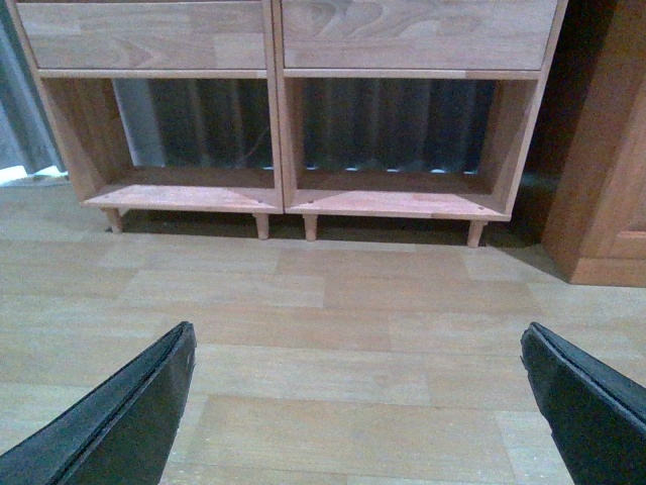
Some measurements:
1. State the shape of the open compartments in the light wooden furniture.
Rectangular
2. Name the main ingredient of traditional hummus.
Chickpeas
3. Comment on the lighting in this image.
The lighting is rather dim, with a bright patch at the left edge and dark areas behind the furniture.
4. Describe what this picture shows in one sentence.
Two dark gripper fingers extend over a pale wood-plank floor, with light wooden furniture on short legs in front of a curtain and a browner wooden piece at the right.
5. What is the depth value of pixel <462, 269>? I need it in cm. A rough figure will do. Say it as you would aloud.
One hundred five centimetres.
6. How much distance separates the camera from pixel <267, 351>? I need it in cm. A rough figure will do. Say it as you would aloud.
Eighty-two centimetres.
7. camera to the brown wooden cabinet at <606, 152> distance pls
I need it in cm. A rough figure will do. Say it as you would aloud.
Eighty-four centimetres.
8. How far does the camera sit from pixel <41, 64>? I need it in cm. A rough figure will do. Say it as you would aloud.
Ninety-four centimetres.
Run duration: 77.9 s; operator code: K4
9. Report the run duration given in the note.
The run duration was 77.9 s.
